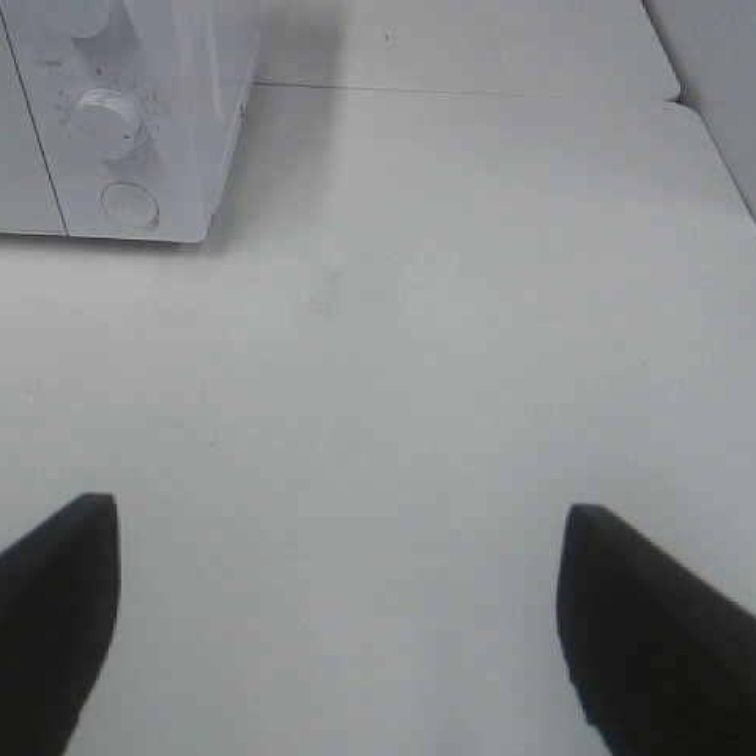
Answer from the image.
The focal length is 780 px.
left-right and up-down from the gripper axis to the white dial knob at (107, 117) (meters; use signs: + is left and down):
(0.128, -0.035)
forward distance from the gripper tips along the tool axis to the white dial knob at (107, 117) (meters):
0.363
